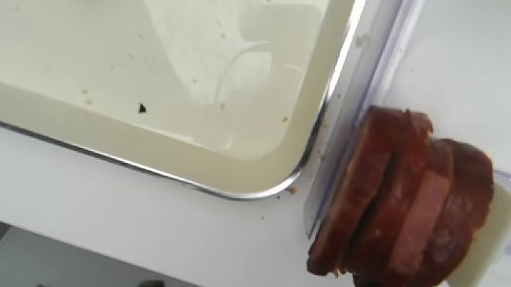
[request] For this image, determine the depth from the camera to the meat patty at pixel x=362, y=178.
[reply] 13.5cm
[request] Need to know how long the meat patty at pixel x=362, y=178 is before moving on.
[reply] 5.9cm
